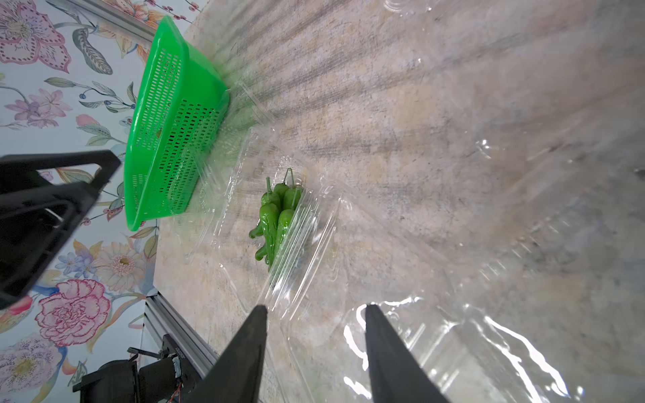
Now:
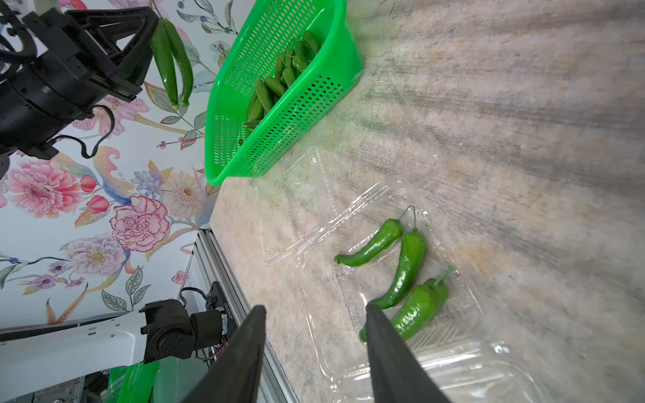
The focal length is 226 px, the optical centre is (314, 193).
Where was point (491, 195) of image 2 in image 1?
[304, 132]
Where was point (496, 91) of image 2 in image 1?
[292, 72]
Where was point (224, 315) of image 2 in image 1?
[175, 358]
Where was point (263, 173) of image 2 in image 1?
[185, 205]
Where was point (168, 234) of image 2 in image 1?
[111, 313]
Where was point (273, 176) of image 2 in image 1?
[194, 204]
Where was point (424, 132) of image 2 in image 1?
[268, 115]
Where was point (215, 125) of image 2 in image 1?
[133, 183]
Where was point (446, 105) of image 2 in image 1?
[273, 93]
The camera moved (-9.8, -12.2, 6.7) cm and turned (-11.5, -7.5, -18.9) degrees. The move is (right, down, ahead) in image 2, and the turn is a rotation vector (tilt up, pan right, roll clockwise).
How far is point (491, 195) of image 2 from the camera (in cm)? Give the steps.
Match in image 1: (304, 132)
Lens distortion: small
Corrected for the turn = (304, 132) rotated by (11.5, 7.5, 18.9) degrees = (364, 85)
Disparity in x = 364 - 491 = -127 px
Pixels from centre = 364 - 314 = 50 px
Depth = (focal length * move right - pixels from centre * move ahead) / disparity = (226 * (-9.8) - 50 * 6.7) / (-127) = (-2214.8 - 335) / (-127) = -2549.8 / (-127) = 20.1 cm
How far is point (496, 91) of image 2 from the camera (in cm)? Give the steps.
Match in image 1: (292, 72)
Lens distortion: small, but non-square pixels can throw off triangulation
Depth by eye ~ 20.8 cm
